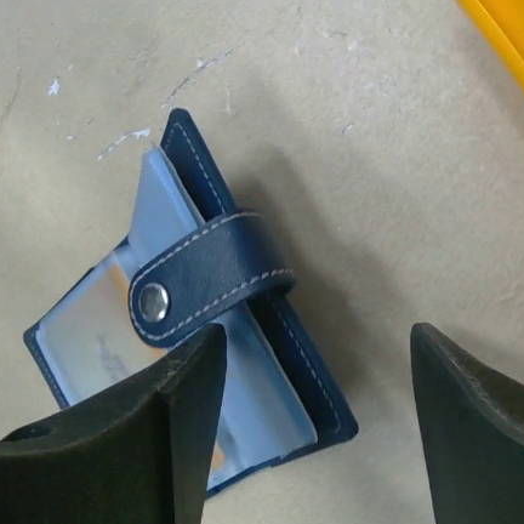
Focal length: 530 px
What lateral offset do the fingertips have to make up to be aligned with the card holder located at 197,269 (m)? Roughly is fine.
Roughly 0.03 m left.
